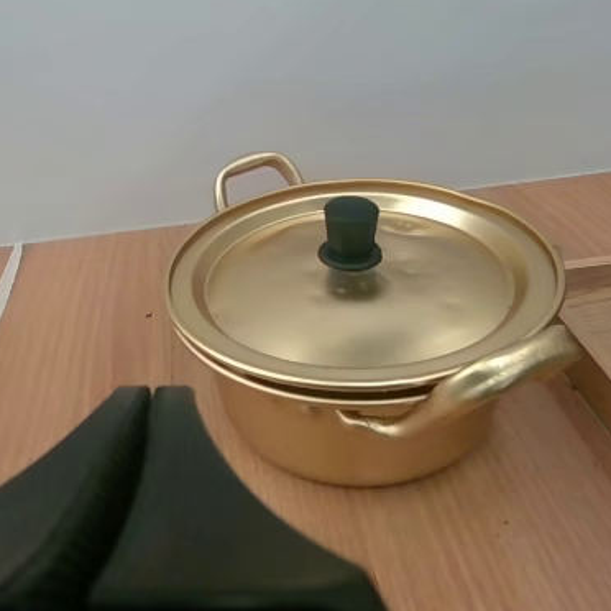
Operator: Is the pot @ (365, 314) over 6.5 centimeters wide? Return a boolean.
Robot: True
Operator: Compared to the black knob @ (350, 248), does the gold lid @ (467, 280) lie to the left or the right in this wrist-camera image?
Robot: Right
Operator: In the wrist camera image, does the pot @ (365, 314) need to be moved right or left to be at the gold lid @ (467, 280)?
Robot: Right
